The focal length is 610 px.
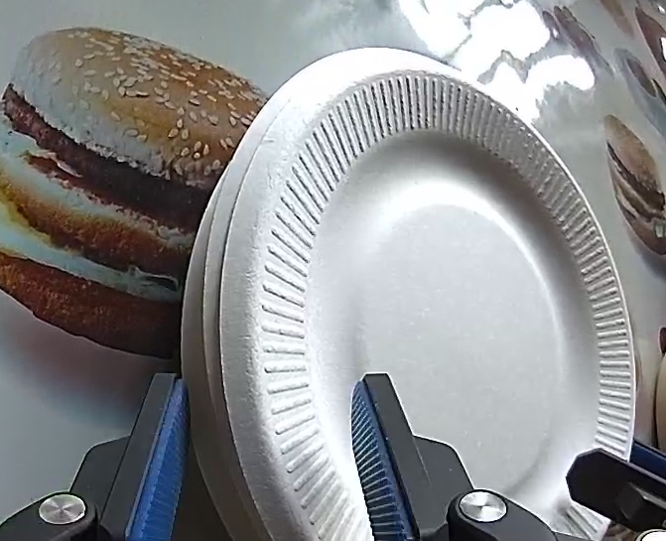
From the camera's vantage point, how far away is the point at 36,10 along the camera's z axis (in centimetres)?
13.2

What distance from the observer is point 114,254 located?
0.441 ft

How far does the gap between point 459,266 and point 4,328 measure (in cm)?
13.2

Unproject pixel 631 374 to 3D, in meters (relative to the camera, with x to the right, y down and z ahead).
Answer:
(0.118, 0.042, 0.218)

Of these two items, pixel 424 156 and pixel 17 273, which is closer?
pixel 17 273

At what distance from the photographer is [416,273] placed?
0.177 metres

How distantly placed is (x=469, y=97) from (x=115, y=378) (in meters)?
0.138

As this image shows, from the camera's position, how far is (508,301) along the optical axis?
7.95 inches

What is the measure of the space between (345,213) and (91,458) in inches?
3.61

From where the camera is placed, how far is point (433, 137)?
0.605ft

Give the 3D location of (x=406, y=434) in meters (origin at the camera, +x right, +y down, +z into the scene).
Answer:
(0.013, 0.029, 0.104)

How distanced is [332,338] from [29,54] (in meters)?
0.103

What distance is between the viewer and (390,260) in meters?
0.171

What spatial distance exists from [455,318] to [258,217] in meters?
0.081

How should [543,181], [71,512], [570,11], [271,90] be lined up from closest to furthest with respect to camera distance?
[71,512] → [271,90] → [543,181] → [570,11]

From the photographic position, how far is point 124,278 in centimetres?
13.5

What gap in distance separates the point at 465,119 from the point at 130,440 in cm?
14.5

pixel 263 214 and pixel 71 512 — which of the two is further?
pixel 263 214

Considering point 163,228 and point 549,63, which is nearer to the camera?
point 163,228

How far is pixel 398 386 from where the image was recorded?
0.534 feet

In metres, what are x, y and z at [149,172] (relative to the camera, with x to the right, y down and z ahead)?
(-0.045, -0.024, 0.144)

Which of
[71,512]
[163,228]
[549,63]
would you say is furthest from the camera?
[549,63]

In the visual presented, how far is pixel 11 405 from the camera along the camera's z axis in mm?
112
